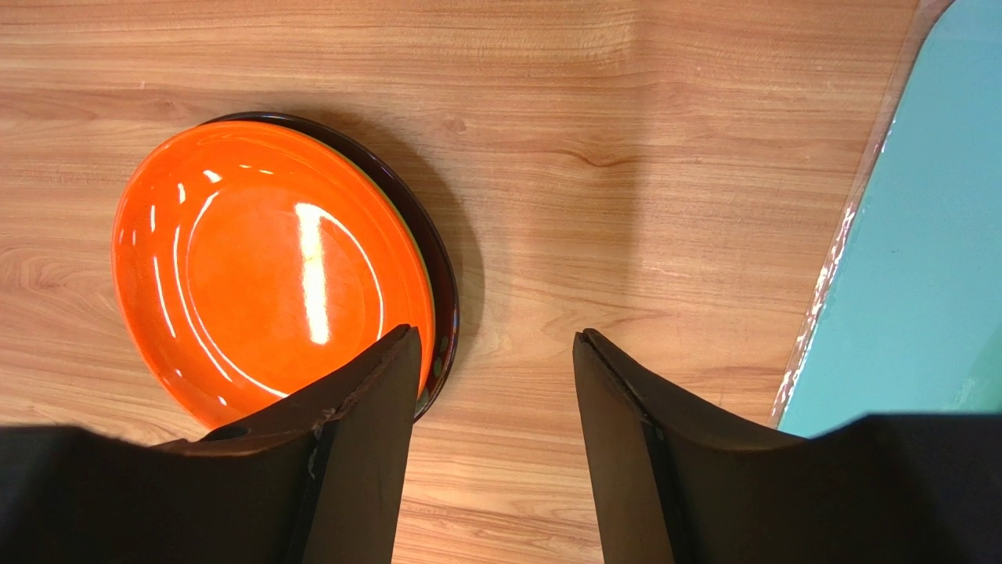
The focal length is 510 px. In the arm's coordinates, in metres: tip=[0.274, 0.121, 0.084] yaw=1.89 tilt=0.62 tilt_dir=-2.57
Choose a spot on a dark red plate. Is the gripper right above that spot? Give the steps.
Dark red plate: pixel (445, 282)
Where the gripper would land: (524, 273)
Error right in the picture ≈ -0.029 m
Error up in the picture ≈ 0.001 m
Picture right, in the arm's axes = (cos(yaw), sin(yaw)) = (cos(1.89), sin(1.89)) = (-0.314, 0.949)
Picture up, in the arm's axes = (-sin(yaw), cos(yaw)) = (-0.949, -0.314)
Move = error right × picture right + error up × picture up = -0.029 × (-0.314, 0.949) + 0.001 × (-0.949, -0.314) = (0.008, -0.028) m
Goal = tip + move = (0.274, 0.121) + (0.008, -0.028) = (0.282, 0.093) m
Length of the move = √(0.008² + (-0.028)²) = 0.029 m
Lined up (within 0.02 m)? 0.029 ≥ 0.02, so no
